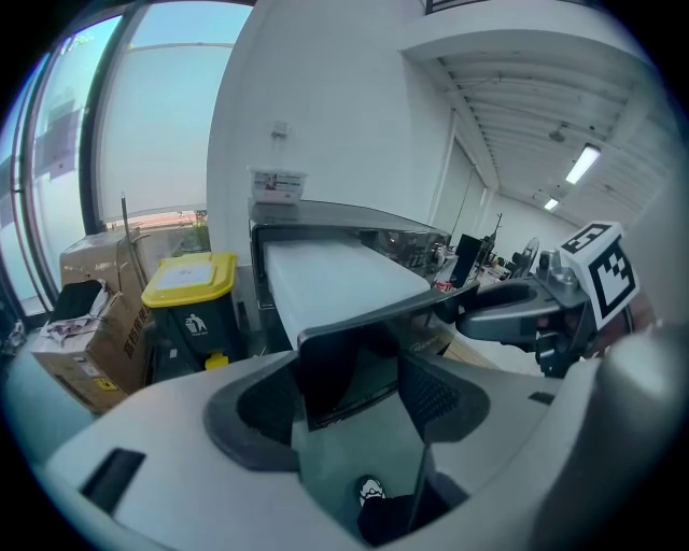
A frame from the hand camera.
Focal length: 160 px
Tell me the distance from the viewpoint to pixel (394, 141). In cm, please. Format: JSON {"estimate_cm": 113}
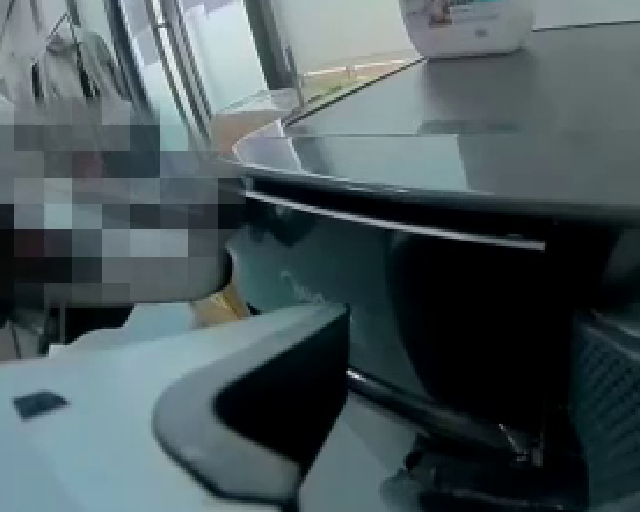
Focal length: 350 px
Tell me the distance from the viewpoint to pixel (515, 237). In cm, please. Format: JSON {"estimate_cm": 8}
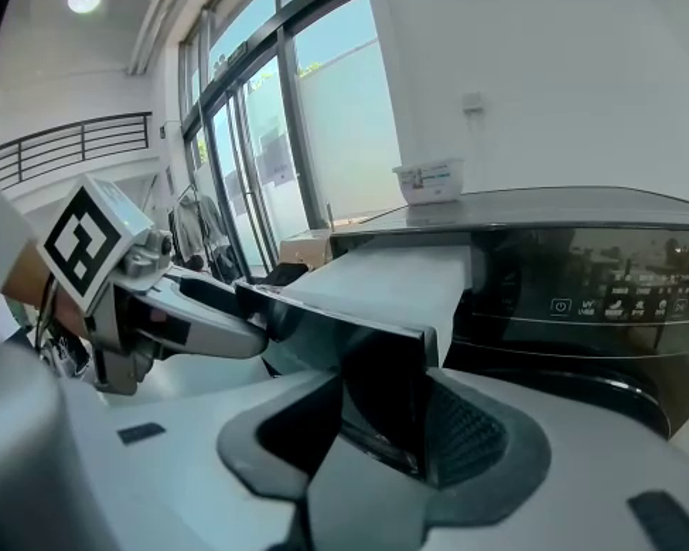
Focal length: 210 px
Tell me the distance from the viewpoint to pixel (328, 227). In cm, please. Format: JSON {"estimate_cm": 176}
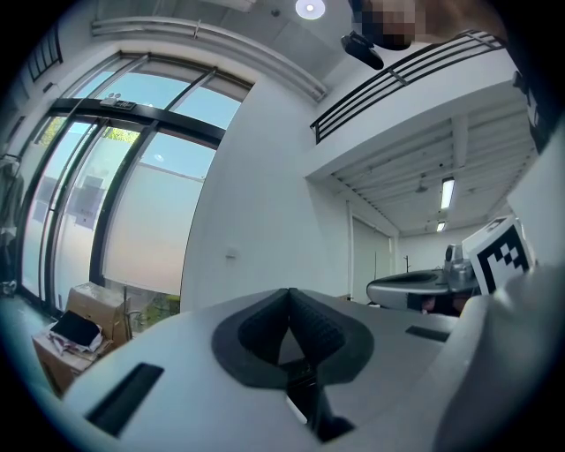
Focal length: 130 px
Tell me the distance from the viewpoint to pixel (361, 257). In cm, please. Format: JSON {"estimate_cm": 270}
